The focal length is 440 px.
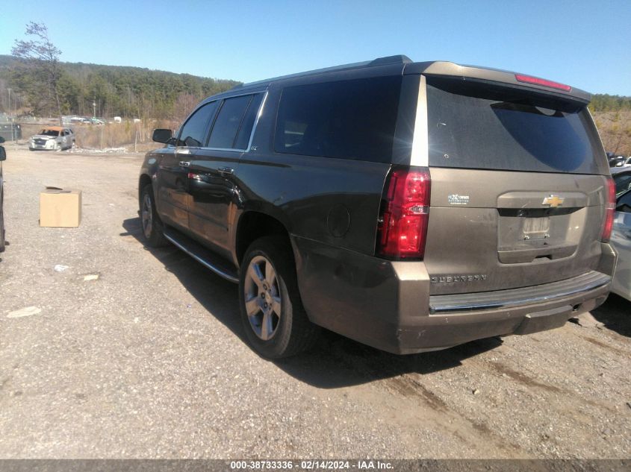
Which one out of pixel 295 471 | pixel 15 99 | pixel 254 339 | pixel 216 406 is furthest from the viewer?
pixel 15 99

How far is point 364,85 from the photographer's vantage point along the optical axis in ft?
8.66

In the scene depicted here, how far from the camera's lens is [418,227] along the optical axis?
2.20 metres

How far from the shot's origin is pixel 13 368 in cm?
295

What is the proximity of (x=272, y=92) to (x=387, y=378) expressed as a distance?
2.37 m

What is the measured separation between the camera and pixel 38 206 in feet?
30.1

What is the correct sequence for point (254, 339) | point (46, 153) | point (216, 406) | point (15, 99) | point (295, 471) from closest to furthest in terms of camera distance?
point (295, 471) < point (216, 406) < point (254, 339) < point (46, 153) < point (15, 99)

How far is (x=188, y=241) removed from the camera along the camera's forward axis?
16.2 feet

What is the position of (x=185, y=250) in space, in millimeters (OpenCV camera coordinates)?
(-1365, 157, 4656)

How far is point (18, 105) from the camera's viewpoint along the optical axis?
67.9 meters

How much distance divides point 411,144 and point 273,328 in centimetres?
168

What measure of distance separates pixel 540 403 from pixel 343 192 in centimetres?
188

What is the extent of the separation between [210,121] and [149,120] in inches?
1526

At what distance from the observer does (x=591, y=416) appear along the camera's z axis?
8.95 ft

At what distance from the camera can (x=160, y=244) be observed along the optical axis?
611 centimetres

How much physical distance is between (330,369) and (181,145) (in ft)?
10.8

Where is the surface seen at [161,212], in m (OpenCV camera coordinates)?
(-1.91, -0.30, 5.51)

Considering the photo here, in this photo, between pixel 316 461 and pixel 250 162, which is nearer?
pixel 316 461

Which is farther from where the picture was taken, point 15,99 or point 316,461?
point 15,99

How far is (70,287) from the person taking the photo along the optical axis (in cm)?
456

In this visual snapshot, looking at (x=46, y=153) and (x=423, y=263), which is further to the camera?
(x=46, y=153)

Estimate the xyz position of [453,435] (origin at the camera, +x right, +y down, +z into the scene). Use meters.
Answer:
(0.77, 1.12, 2.49)

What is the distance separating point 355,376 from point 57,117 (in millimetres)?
57994
